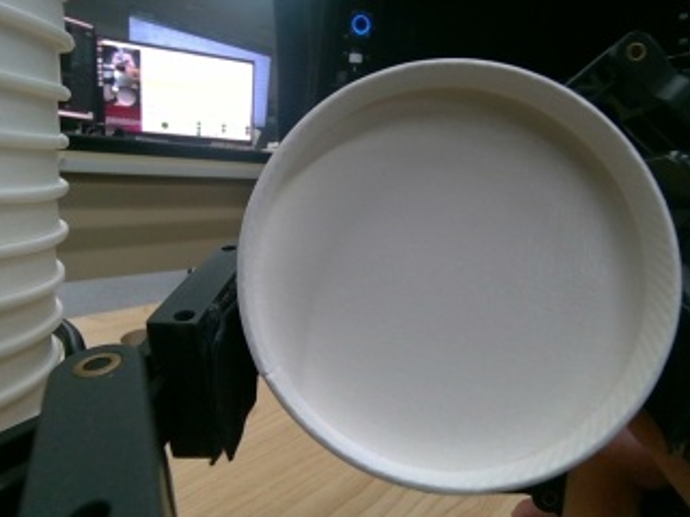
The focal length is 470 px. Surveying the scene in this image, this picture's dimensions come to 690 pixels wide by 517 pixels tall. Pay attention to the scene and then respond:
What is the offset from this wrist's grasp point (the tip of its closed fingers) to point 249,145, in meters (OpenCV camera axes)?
(-0.462, -0.531, 2.119)

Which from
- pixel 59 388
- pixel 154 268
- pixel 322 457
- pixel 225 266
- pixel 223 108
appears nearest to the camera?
pixel 59 388

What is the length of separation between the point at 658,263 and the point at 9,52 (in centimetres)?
15.2

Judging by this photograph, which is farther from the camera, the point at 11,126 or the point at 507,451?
the point at 11,126

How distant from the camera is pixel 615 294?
7.9 centimetres

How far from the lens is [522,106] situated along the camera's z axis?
8.5cm

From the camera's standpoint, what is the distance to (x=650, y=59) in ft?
0.403

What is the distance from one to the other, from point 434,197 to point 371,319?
0.026 m

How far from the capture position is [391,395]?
0.081 m

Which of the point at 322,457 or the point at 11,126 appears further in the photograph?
the point at 322,457

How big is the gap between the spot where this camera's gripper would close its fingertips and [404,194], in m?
0.027

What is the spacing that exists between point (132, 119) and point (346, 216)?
2125 millimetres

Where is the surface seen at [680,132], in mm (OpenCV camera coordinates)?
(96, -36, 126)

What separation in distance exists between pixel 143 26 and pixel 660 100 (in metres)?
2.402

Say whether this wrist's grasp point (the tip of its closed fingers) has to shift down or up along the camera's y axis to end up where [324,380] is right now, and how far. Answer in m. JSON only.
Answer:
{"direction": "down", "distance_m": 0.019}

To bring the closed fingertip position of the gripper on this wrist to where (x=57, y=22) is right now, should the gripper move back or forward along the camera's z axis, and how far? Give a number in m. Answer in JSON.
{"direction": "forward", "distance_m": 0.026}

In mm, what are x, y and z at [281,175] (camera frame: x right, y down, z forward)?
(-11, -15, 85)

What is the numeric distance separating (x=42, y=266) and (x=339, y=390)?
4.25 inches

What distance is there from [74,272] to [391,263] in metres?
1.723

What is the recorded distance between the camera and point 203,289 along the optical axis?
0.085 metres

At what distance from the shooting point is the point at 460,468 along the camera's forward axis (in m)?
0.074

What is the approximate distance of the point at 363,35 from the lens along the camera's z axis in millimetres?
1504

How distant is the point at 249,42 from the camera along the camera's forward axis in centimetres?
235.2

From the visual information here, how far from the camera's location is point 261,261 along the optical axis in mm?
84

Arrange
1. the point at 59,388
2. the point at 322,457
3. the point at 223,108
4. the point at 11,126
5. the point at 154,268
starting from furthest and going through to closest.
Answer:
1. the point at 223,108
2. the point at 154,268
3. the point at 322,457
4. the point at 11,126
5. the point at 59,388

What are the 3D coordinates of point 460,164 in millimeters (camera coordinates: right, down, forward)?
(22, -18, 88)

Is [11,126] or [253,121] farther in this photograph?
[253,121]
